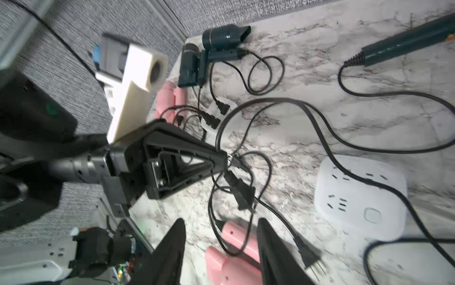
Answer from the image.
the black plug @ (239,184) approach-axis distance ahead of gripper: 0.07 m
remaining stroke from the gripper tips to the white power strip @ (357,206): 0.10 m
the black plug @ (239,184) left/right of gripper: right
